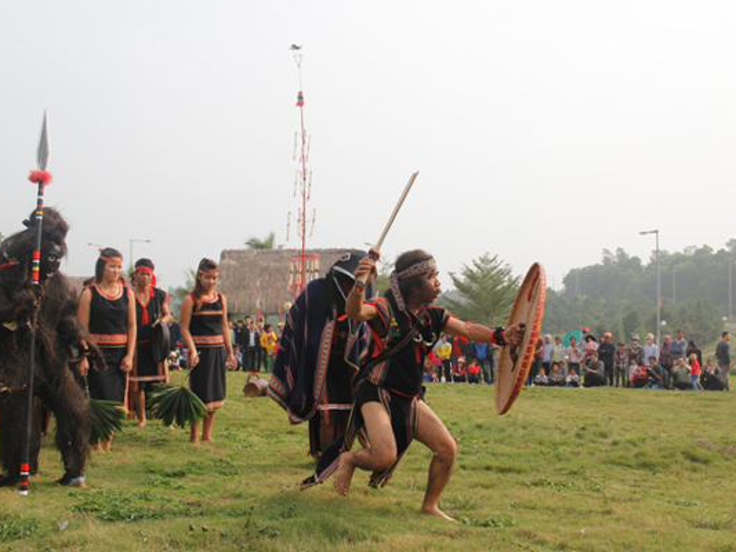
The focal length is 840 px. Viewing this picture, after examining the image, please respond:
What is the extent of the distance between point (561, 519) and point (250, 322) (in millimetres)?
20395

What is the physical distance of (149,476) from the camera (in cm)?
772

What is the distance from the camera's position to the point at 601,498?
760 centimetres

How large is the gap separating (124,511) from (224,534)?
104 centimetres

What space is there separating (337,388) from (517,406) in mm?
8617

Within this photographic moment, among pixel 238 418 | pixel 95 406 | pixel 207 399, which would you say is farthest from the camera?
pixel 238 418

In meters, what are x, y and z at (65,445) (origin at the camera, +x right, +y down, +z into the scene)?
(-2.50, 1.40, 6.91)

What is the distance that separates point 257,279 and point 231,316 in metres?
2.48

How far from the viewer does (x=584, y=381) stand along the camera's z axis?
23.0 meters

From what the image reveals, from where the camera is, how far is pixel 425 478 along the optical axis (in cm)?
810

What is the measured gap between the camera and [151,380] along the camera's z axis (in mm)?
10963

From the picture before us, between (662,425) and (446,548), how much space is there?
28.4 ft

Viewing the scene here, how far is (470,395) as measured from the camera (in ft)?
59.3

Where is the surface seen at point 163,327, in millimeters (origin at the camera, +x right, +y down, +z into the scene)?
(-2607, 661, 10695)

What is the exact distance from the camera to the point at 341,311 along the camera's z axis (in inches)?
313

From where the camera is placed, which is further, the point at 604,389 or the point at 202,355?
the point at 604,389

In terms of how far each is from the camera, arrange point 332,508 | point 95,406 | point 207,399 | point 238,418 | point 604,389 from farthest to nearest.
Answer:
point 604,389 → point 238,418 → point 207,399 → point 95,406 → point 332,508

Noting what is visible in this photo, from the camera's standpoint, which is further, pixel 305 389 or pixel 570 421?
pixel 570 421

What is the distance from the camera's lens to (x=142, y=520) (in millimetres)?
5838

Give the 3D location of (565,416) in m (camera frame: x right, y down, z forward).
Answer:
(3.17, 2.25, 13.61)

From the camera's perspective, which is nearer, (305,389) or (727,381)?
(305,389)

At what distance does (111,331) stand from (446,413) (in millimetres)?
6338

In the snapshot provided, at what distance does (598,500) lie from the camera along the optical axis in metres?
7.52
